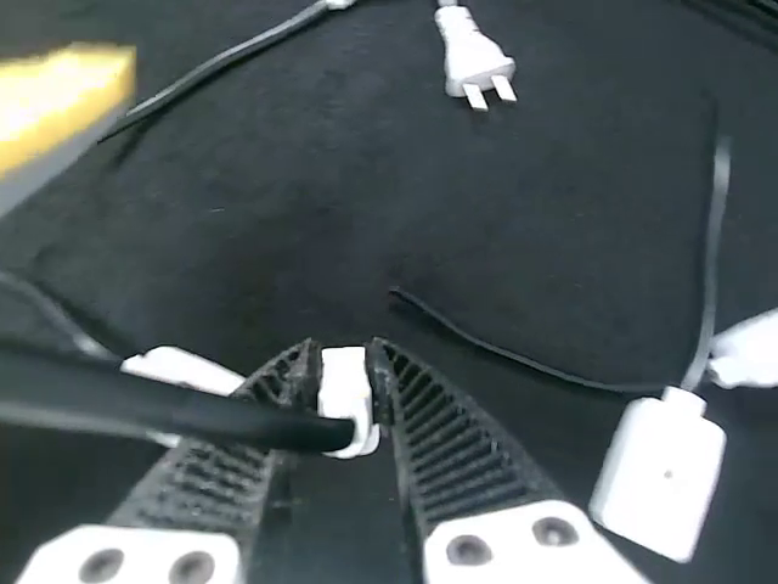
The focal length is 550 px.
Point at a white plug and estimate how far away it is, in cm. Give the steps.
Location: (658, 481)
Opposite edges: (636, 542), (688, 392)
Span in the image = sqrt((688 - 636)**2 + (542 - 392)**2) = 159 px
Physical span ~ 5.6 cm
Distance = focal length * physical span / span in the image = 550 * 5.6 / 159 = 19.4 cm
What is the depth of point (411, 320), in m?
0.22
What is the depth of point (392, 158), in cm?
23.5
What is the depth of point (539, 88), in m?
0.24
